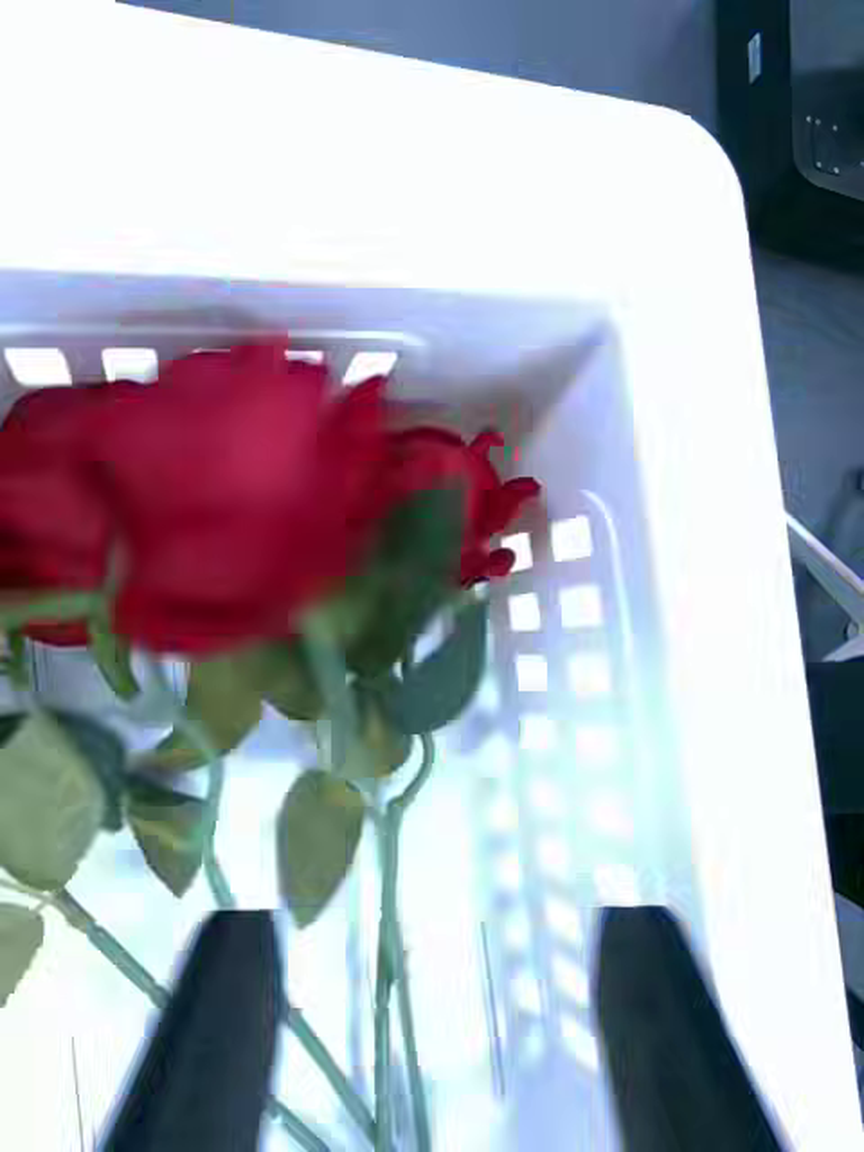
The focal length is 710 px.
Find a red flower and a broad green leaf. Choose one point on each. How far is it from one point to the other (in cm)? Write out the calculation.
Red flower: pixel (233, 497), depth ≈ 15.5 cm
Broad green leaf: pixel (319, 830), depth ≈ 27.4 cm
Offset in the image plane ≈ 11.6 cm
Depth offset = 27.4 − 15.5 = 11.9 cm
Straight-line distance = √(offset in the image plane² + depth offset²) = √(11.6² + 11.9²) = 16.6 cm
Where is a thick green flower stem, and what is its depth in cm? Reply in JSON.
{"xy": [112, 949], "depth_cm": 25.0}
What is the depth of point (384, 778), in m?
0.270
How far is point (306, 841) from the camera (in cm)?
27.3
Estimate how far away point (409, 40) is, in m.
1.221
